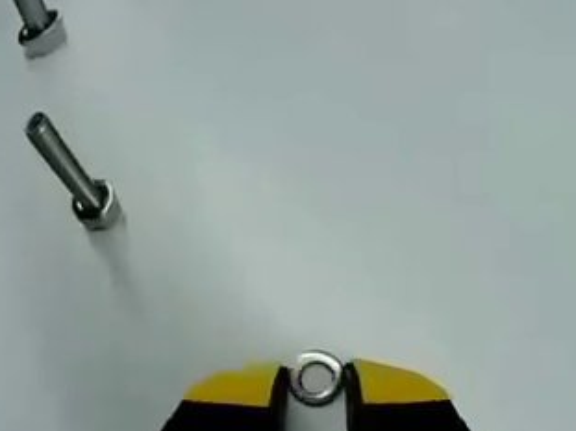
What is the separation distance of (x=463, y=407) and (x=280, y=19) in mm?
231

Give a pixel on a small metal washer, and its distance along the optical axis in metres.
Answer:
(315,380), 0.127 metres

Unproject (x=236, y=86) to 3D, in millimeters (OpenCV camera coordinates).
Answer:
(-27, -67, 196)

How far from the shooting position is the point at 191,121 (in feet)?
0.606

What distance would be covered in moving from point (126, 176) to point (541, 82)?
0.246m

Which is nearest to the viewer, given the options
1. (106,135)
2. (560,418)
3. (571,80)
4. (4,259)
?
(560,418)

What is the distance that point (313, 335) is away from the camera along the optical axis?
13.7 cm

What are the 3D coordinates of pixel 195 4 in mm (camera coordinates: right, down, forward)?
(-65, -145, 238)

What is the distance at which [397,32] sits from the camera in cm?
21.9

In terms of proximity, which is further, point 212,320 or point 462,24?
point 462,24

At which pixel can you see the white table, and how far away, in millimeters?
(458, 117), 185 millimeters

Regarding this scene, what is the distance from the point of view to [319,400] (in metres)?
0.125

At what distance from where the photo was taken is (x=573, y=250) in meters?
0.148

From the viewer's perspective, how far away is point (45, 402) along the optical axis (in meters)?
0.121

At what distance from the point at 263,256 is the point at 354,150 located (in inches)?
2.54

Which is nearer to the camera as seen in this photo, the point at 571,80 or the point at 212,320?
the point at 212,320

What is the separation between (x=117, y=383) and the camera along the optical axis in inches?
5.01

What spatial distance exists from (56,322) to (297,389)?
10.0cm

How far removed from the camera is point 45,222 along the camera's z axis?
159mm
